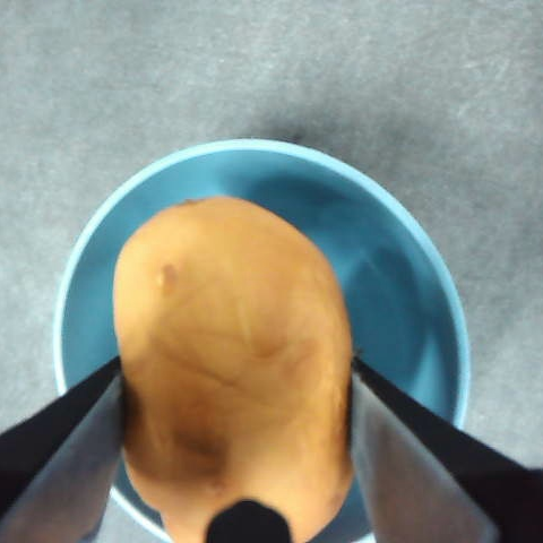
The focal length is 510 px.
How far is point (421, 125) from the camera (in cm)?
17.8
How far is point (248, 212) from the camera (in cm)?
11.4
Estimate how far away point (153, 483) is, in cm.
10.6
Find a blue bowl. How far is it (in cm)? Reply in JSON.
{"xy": [403, 300], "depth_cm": 16.8}
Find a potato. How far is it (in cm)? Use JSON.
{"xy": [231, 321], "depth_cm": 10.0}
